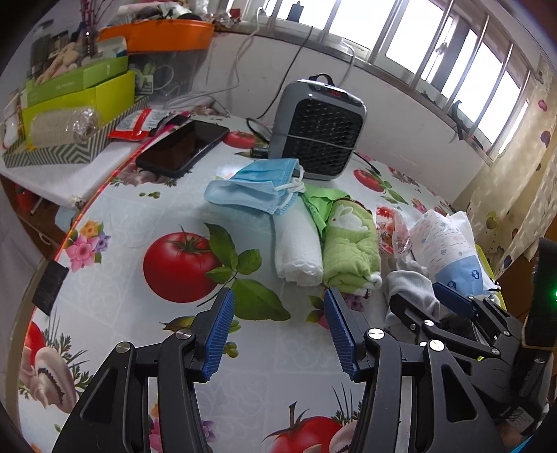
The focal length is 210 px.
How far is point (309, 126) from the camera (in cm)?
22.9
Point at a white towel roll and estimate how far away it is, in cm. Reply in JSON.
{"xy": [298, 258], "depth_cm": 16.8}
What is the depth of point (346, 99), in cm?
21.2
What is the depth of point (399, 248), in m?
0.203
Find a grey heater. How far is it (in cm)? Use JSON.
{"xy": [320, 120], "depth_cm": 22.4}
